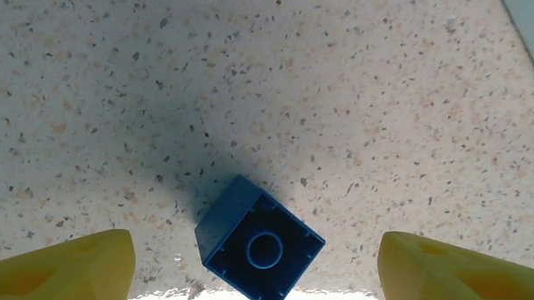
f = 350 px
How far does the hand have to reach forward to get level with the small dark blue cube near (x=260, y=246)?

24 millimeters

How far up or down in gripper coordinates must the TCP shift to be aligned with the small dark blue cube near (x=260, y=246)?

down 25 millimeters

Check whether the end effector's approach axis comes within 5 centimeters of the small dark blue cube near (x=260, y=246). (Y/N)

Y

